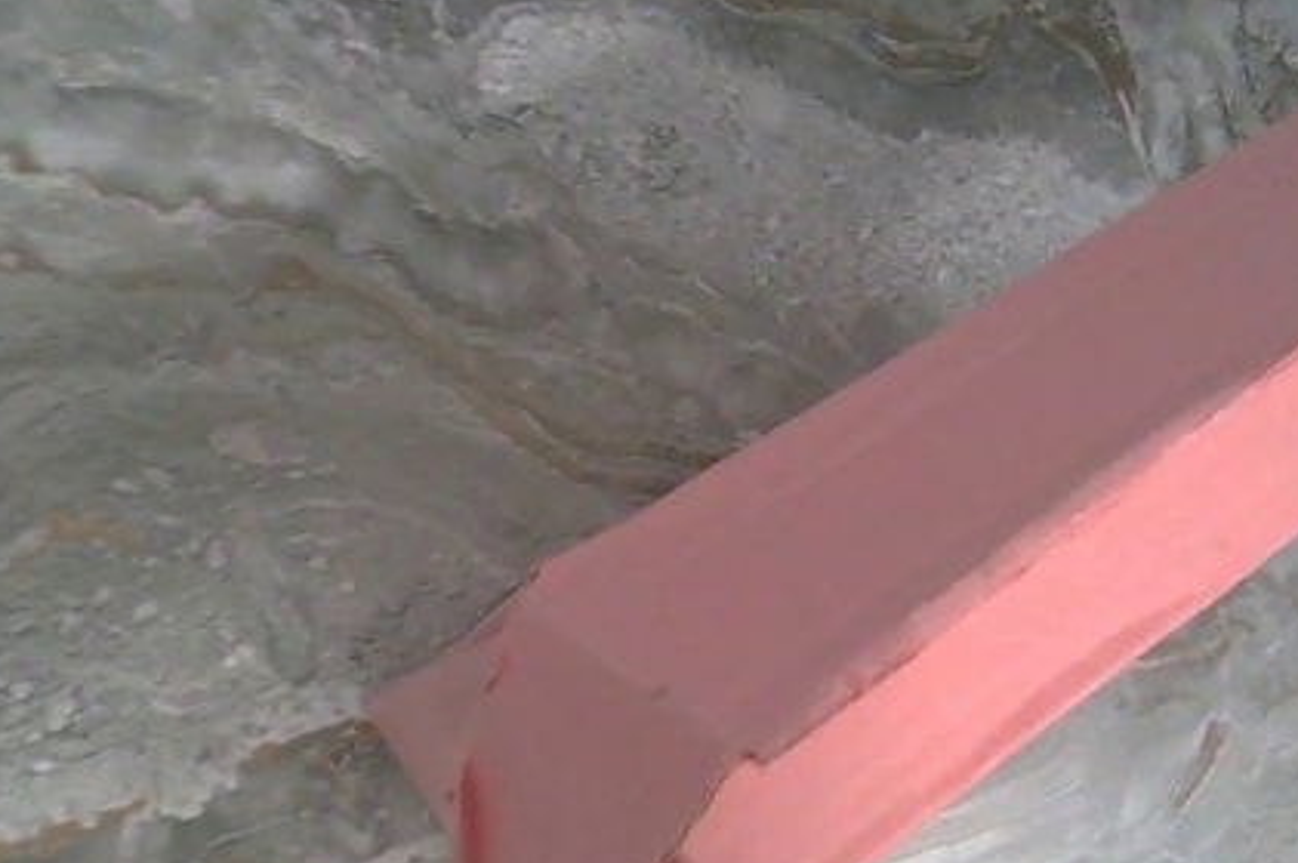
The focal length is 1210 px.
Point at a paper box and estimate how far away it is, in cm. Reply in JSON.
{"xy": [991, 528], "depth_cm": 11.7}
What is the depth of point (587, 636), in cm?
11.8
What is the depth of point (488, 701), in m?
0.12
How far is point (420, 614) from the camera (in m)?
0.23
